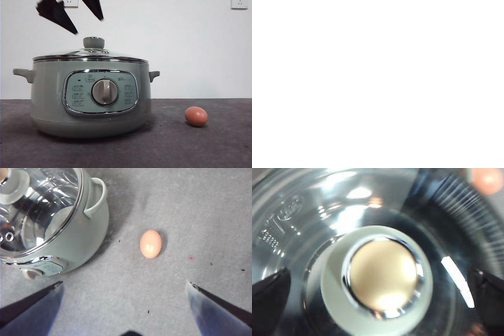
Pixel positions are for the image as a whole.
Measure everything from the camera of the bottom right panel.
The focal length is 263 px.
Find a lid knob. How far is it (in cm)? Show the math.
Location: (378, 280)
Edge pixels: (357, 251), (409, 299)
Size in the image = √((409 − 357)² + (299 − 251)²) = 71 px
Physical size ≈ 3.9 cm
Depth = focal length × physical size ÷ size in the image = 263 × 3.9 ÷ 71 = 14.4 cm
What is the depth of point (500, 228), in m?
0.220
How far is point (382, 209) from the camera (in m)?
0.281
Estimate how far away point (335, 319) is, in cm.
16.0
